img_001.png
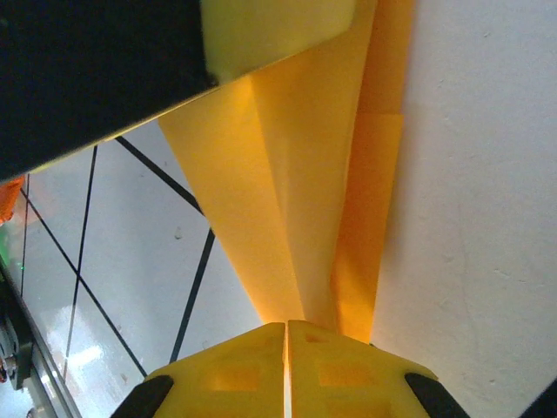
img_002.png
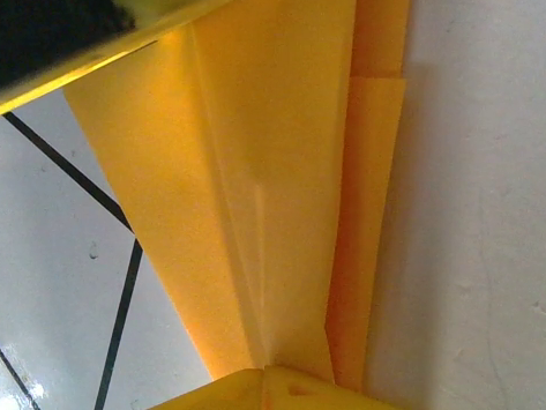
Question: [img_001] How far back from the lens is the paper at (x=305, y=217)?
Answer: Depth: 9.1 centimetres.

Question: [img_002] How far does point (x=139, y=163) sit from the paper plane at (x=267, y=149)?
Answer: About 4.0 centimetres.

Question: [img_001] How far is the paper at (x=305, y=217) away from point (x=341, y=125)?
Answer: My estimate is 2.5 centimetres.

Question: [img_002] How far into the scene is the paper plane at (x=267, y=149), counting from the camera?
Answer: Close to 8.3 centimetres.

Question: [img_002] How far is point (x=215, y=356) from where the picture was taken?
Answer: That's 10.0 centimetres.

